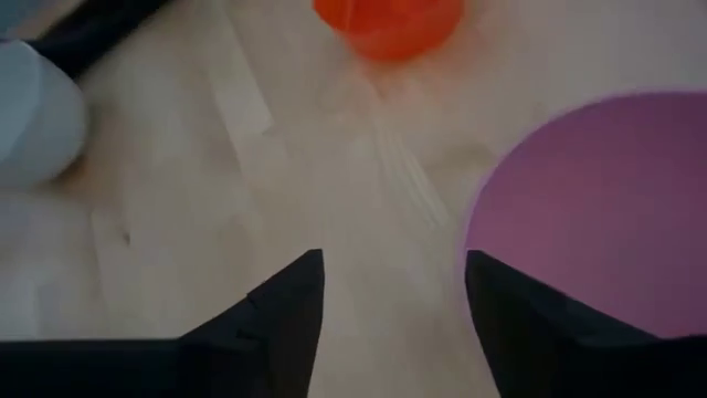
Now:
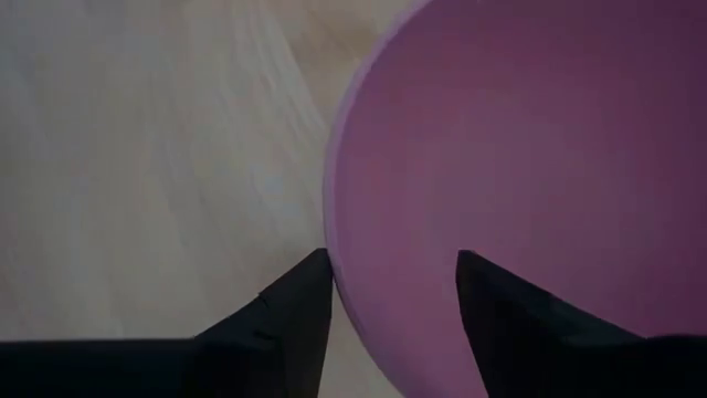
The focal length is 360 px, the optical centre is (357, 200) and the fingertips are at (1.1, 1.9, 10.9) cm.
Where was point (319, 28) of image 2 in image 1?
[442, 152]
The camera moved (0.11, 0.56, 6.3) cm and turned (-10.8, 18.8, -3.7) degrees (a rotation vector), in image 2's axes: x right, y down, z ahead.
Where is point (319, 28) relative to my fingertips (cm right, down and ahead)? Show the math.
In image 1: (442, 152)
Lens distortion: small
Without the rotation = (442, 152) rotated by (10.8, -18.8, 3.7) degrees = (328, 84)
Shift in y = 84 − 28 = 56 px
Pixels from centre = 84 − 200 = -116 px
Depth = (focal length × move down − pixels from centre × move ahead) / shift = (360 × 0.56 − (-116) × 6.3) / 56 = (201.6 − (-730.8)) / 56 = 932.4 / 56 = 16.6 cm
Right of the camera = (x − centre x) × depth / focal length = (319 − 357) × 16.6 / 360 = -1.8 cm
Down from the camera = (y − centre y) × depth / focal length = (28 − 200) × 16.6 / 360 = -7.9 cm
Offset = (right, down, depth) − fingertips = (-1.8, -7.9, 16.6) − (1.1, 1.9, 10.9) = (-2.9, -9.8, 5.7) cm
Between the fingers? no
